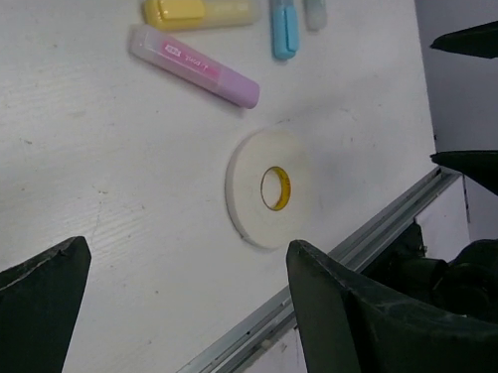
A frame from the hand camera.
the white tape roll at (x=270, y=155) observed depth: 36.1 centimetres.
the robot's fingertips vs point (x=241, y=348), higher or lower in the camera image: Higher.
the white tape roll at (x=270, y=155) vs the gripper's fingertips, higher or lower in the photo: Higher.
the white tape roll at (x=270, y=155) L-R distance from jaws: Right: 6.9 centimetres.
